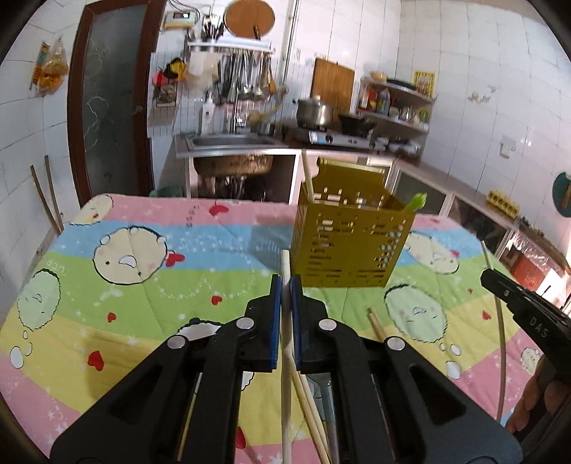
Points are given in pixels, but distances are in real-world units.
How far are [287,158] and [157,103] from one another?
2.793ft

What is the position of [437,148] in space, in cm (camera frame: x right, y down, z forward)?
(143.9, -74.5, 163.3)

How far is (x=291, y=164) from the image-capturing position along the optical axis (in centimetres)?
118.0

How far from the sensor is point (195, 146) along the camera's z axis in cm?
95.5

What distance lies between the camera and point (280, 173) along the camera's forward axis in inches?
50.28

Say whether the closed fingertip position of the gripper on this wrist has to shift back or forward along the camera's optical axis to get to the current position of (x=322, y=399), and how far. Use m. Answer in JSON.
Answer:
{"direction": "forward", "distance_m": 0.036}

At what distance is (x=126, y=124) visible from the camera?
3.452ft

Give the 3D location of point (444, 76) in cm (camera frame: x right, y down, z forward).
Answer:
(150.5, -142.7, 130.2)

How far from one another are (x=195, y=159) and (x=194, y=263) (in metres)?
0.839

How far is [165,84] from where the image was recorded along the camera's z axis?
95.6 cm

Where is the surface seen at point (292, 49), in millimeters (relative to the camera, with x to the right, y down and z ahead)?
(55, -1329, 1258)

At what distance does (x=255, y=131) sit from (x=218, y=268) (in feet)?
4.474

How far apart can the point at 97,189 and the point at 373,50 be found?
8.845ft

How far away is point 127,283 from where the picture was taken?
242 millimetres

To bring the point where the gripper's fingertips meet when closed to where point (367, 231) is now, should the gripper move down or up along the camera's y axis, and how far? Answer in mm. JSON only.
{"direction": "up", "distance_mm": 30}

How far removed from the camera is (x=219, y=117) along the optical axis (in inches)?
51.58

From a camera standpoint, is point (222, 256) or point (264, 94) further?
point (264, 94)

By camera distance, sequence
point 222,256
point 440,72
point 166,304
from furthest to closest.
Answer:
point 440,72 > point 222,256 > point 166,304

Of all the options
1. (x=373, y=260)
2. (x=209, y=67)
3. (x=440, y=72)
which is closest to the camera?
(x=373, y=260)

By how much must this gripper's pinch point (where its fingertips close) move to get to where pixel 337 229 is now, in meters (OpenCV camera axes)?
(0.063, -0.032, 0.133)

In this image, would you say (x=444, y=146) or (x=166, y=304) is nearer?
(x=166, y=304)

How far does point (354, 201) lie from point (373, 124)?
1.450m

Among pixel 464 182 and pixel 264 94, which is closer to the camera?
pixel 264 94

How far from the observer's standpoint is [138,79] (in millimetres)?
927

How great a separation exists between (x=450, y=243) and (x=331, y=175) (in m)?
0.397

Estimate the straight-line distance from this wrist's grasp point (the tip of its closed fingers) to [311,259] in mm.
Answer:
157

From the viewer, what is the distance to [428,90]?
1.516 meters
